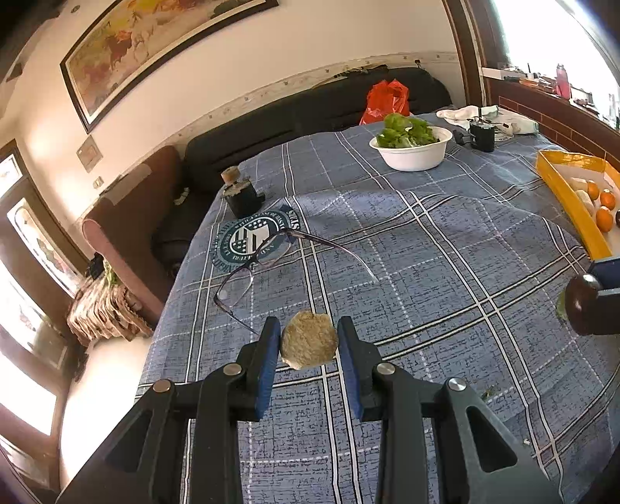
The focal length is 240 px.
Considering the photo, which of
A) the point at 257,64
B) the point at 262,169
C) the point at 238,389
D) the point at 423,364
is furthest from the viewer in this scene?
the point at 257,64

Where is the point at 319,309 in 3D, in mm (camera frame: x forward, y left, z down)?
(239, -10, 50)

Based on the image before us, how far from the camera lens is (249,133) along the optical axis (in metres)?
1.35

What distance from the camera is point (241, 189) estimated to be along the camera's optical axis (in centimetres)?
40.7

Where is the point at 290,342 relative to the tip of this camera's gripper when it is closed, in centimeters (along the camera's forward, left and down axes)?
(-2.0, 0.9, 0.5)

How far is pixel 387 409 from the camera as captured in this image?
0.203 ft

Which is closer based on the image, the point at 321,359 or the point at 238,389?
the point at 238,389

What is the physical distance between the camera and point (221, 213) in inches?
18.31

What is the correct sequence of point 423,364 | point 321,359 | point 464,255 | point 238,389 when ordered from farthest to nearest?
point 464,255 → point 423,364 → point 321,359 → point 238,389

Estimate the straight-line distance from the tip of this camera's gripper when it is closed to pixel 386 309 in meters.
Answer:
0.11

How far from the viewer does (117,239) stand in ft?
3.04

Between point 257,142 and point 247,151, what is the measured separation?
84mm

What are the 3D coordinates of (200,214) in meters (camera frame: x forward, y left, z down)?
(1.314, 0.654, -0.276)

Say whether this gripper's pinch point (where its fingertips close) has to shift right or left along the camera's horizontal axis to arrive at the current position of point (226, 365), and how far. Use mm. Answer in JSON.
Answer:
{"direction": "left", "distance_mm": 30}

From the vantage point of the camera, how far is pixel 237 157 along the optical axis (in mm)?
1414

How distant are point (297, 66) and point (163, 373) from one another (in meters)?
1.76

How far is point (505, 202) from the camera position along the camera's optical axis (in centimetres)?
24.9

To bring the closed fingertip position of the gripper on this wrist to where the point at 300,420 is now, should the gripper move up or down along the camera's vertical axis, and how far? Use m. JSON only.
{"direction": "down", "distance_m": 0.096}

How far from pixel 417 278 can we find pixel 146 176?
1554 millimetres

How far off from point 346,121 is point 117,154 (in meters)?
1.95

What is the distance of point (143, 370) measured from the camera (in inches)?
9.45

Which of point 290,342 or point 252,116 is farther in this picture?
point 252,116

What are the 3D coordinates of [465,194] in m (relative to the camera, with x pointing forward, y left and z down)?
(0.286, -0.229, -0.098)

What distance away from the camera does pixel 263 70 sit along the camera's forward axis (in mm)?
1226

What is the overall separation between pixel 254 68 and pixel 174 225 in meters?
1.18

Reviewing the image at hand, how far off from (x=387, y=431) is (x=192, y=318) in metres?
0.29

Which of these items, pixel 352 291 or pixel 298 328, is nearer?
pixel 298 328
